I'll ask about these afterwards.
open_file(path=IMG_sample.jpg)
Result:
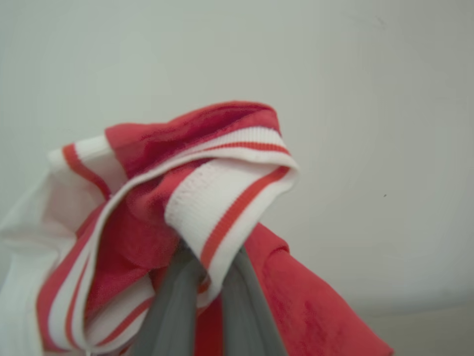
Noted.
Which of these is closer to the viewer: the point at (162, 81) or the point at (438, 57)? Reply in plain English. The point at (162, 81), by the look of it.
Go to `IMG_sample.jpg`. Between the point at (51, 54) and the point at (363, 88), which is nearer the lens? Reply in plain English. It's the point at (51, 54).
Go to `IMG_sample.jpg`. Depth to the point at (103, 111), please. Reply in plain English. The point at (103, 111) sits about 12.6 inches away.
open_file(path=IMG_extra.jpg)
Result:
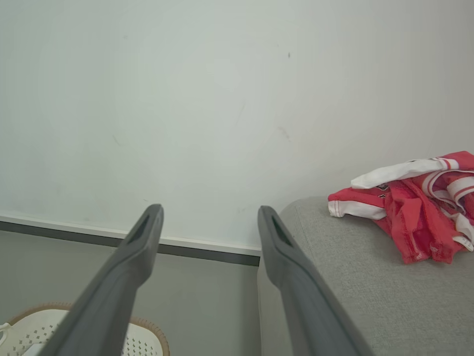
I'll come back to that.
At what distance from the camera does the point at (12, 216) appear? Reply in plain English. The camera is 28.2 inches from the point at (12, 216).
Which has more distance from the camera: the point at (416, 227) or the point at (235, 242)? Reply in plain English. That would be the point at (235, 242).
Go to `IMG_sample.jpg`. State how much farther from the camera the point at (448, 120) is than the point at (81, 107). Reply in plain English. By about 5.6 inches.
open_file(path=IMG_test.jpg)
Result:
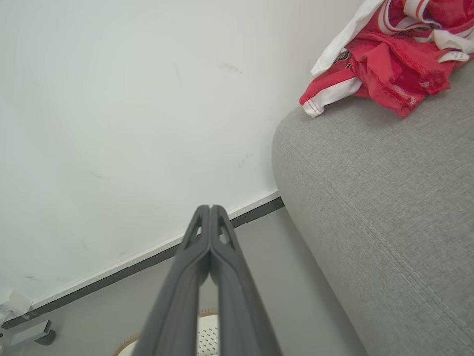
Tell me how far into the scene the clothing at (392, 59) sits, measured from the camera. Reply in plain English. 11.2 inches, roughly.
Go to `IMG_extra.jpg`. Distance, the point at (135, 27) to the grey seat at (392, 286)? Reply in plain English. I'd say 25.5 inches.
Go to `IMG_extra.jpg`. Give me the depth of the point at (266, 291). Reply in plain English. It's about 17.5 inches away.
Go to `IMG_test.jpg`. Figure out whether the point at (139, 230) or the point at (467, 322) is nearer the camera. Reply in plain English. The point at (467, 322), it seems.
